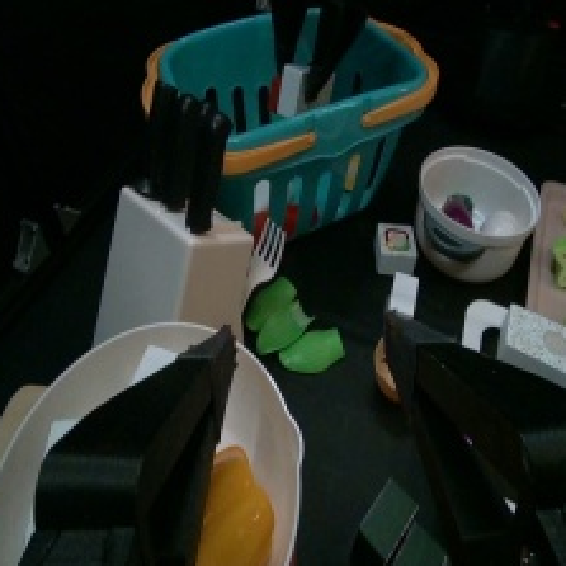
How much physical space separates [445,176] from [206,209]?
1.027 feet

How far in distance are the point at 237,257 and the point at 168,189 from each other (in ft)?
0.18

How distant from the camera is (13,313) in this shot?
0.38 metres

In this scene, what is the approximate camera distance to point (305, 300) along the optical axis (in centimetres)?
39.2

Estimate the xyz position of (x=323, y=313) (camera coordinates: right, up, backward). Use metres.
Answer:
(0.039, -0.022, -0.384)

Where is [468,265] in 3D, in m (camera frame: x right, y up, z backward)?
(0.181, 0.013, -0.385)

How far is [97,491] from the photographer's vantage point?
72mm

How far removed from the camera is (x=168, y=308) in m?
0.24

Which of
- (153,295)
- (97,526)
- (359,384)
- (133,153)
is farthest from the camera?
(133,153)

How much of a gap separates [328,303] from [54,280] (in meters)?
0.28

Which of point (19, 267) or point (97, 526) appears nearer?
point (97, 526)

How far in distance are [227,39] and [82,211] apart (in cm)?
21.8

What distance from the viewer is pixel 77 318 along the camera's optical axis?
0.38 meters

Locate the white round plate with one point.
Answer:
(115, 366)

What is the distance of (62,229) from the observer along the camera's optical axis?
0.42 metres

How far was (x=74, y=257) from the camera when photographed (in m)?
0.42

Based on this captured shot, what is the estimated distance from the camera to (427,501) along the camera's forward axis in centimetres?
29.1

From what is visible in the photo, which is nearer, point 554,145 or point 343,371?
point 343,371
